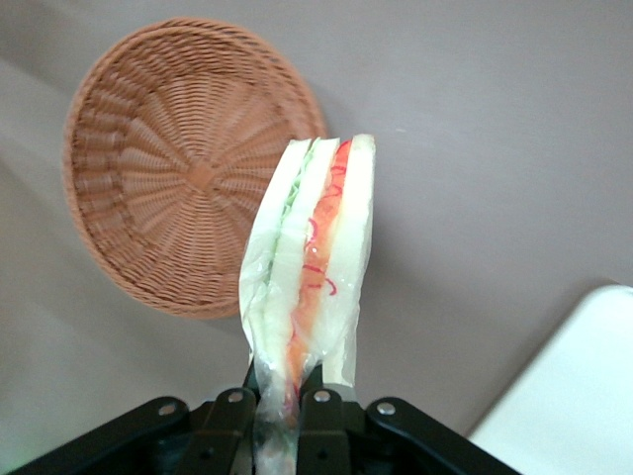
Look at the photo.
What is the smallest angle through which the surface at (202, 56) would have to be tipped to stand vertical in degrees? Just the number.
31
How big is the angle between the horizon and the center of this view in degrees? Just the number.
75
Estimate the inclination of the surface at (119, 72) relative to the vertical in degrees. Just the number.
33
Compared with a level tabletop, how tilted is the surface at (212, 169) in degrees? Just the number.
2
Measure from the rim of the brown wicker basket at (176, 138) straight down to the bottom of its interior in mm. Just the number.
44
